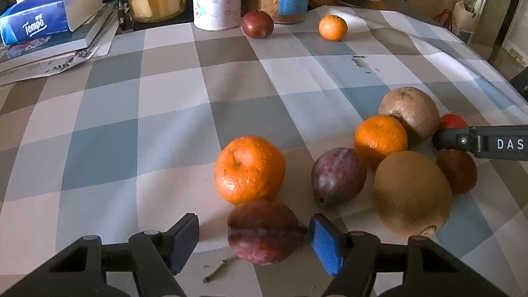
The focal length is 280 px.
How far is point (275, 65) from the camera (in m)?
0.292
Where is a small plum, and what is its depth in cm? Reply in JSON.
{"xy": [257, 24], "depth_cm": 30.9}
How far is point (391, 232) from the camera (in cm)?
16.8
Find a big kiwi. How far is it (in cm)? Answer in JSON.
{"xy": [412, 192], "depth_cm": 14.2}
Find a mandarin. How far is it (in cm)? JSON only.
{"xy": [332, 27], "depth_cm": 32.6}
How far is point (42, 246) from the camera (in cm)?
14.4
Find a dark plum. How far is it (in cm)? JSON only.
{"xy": [264, 232], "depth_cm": 13.6}
